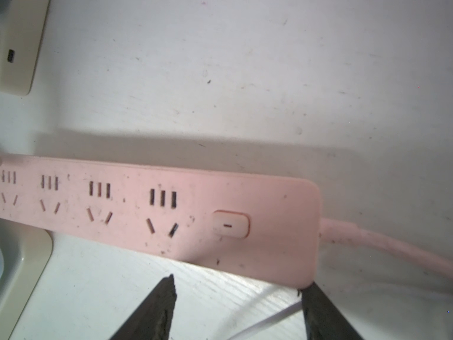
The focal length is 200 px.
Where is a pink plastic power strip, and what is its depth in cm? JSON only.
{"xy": [238, 224], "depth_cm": 8.9}
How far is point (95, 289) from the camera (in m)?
0.157
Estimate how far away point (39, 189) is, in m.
0.126
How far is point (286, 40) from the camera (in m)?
0.105
